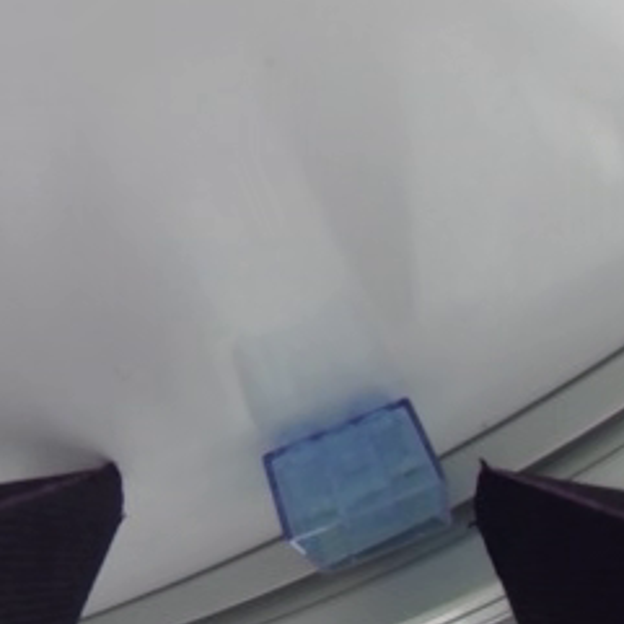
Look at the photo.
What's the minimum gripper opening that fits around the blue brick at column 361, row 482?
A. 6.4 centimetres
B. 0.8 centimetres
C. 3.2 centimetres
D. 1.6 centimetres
C
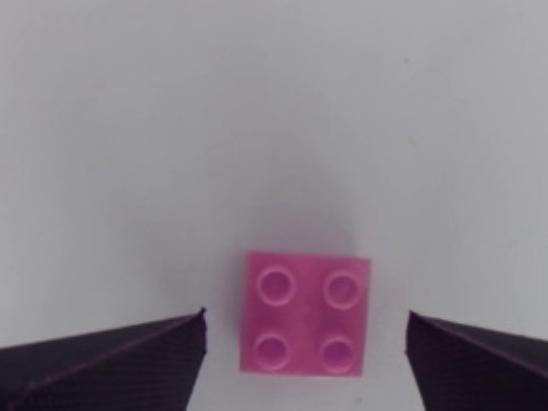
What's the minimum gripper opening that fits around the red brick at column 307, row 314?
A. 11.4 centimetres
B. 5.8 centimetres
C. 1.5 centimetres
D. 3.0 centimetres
D
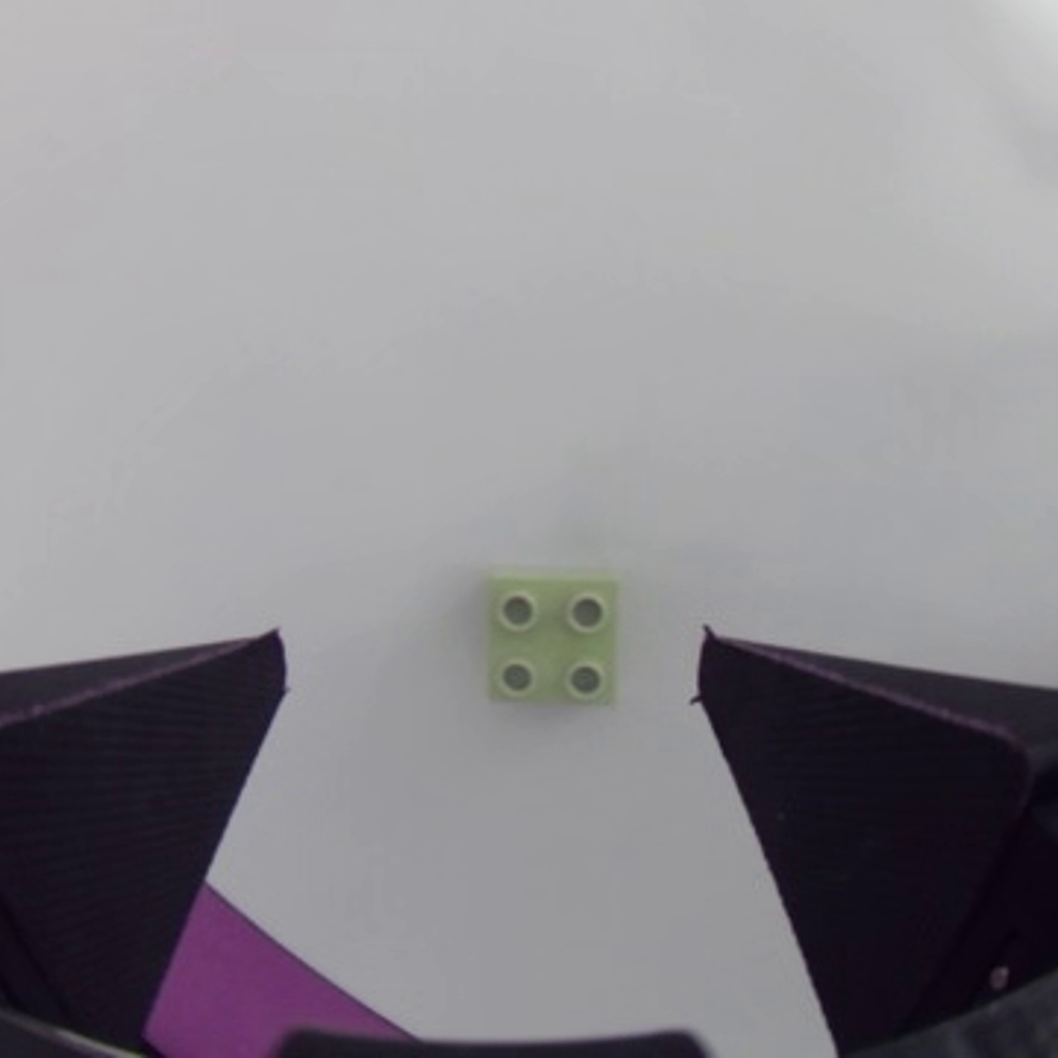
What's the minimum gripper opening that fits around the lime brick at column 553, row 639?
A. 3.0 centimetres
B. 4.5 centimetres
A
